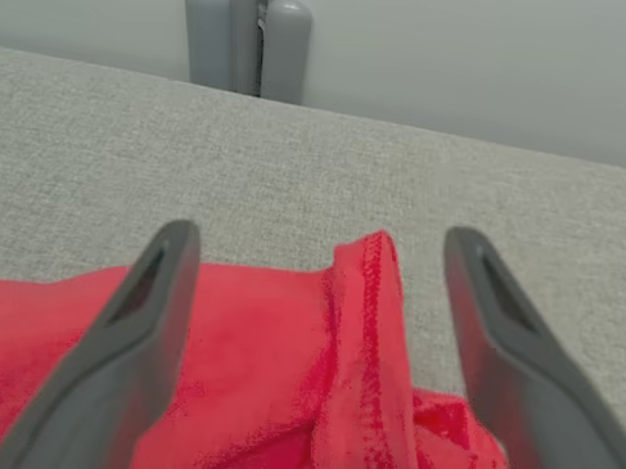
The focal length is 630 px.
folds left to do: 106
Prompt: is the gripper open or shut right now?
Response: it's open

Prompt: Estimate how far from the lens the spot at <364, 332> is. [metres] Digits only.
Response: 0.154

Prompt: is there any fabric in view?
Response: yes, there is

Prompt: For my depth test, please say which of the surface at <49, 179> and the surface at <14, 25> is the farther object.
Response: surface at <14, 25>

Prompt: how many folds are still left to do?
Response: 106 folds

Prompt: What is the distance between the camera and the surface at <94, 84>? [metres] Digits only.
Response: 0.280

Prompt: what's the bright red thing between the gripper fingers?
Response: it's a piece of soft red cloth.

